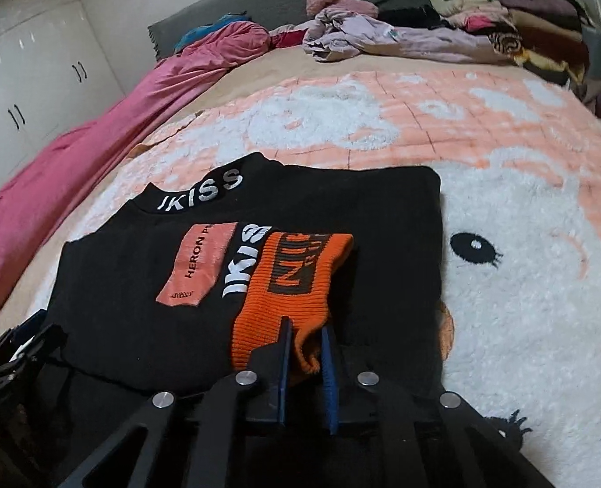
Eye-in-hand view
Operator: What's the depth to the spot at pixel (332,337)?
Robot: That's 9.8 centimetres.
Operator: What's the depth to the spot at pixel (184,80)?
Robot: That's 75.7 centimetres.
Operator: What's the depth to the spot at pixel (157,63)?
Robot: That's 175.7 centimetres.
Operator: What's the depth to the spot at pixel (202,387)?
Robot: That's 10.7 centimetres.
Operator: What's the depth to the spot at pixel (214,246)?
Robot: That's 17.2 centimetres.
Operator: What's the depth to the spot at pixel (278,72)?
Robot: That's 66.7 centimetres.
